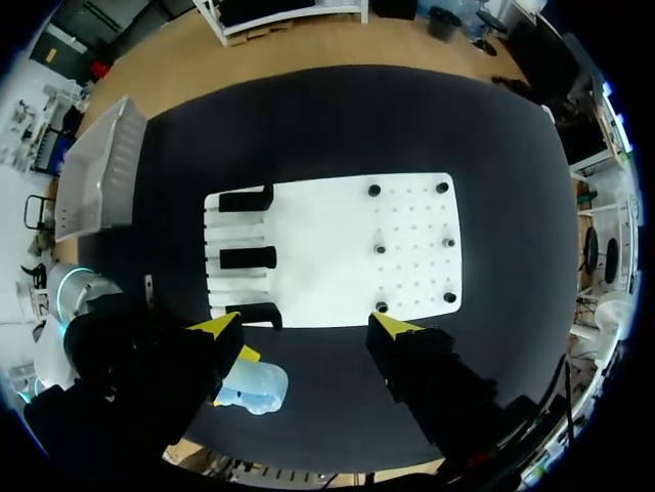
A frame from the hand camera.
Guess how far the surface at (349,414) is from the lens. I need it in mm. 214mm
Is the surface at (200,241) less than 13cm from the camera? Nope
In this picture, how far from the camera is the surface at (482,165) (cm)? 20.5cm
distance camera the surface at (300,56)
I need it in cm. 104.8cm
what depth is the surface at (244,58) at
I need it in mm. 1104mm
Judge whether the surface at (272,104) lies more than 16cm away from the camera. Yep
